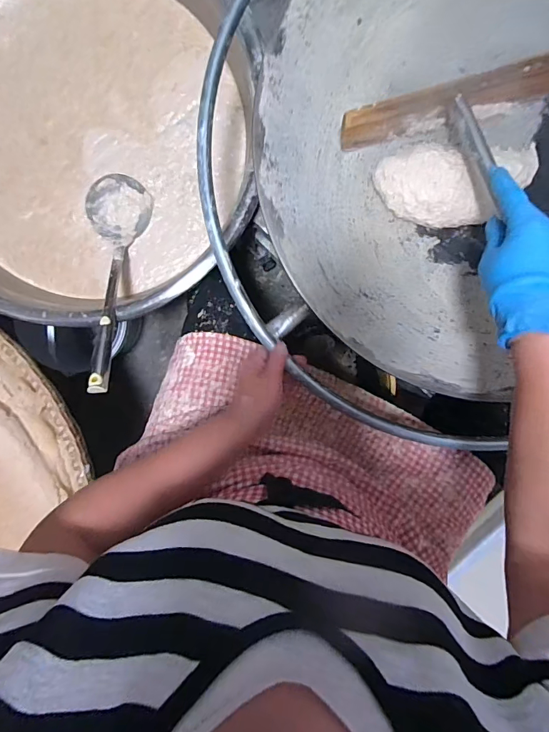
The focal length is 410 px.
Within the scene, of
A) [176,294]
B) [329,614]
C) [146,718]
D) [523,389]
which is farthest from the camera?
[176,294]

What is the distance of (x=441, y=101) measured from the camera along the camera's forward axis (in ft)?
1.398

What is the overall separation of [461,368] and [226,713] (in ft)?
1.352

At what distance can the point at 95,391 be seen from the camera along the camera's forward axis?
564mm

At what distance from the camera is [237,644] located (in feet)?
0.745

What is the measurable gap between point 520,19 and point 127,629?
68.1cm

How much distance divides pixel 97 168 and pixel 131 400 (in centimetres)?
55.6

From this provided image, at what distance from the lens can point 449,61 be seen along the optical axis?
0.460 meters

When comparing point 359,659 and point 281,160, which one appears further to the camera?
point 281,160

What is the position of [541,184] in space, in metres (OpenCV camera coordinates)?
(0.297, -0.202, 0.460)

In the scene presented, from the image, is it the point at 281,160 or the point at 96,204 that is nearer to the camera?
the point at 281,160

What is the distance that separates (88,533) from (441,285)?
444 millimetres

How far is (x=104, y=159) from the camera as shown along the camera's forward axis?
27.31 inches

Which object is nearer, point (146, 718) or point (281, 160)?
point (146, 718)

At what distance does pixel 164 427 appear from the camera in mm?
559

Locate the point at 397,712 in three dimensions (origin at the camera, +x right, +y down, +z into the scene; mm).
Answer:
(61, 171, 205)

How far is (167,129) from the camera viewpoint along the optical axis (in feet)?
2.283

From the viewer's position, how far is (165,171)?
2.312 ft

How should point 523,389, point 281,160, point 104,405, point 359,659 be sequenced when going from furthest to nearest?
point 104,405
point 281,160
point 523,389
point 359,659

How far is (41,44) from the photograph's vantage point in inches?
25.98

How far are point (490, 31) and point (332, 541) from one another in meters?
0.562

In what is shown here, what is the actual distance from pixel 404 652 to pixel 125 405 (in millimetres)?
930

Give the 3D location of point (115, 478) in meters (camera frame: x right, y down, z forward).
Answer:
(-0.156, 0.110, 0.406)
